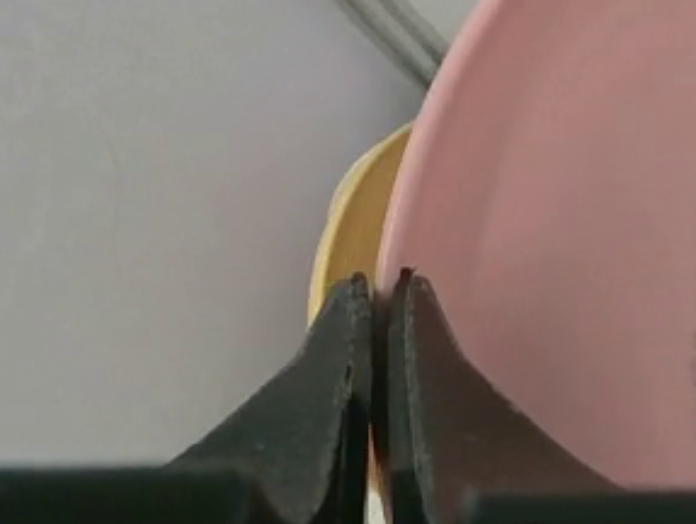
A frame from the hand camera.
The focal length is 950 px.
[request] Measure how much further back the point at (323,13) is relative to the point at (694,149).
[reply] 0.499 m
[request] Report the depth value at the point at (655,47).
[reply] 0.176 m
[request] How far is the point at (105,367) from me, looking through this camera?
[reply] 0.588 m
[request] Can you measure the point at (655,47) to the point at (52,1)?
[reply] 0.442 m
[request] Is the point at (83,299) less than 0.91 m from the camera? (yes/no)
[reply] yes
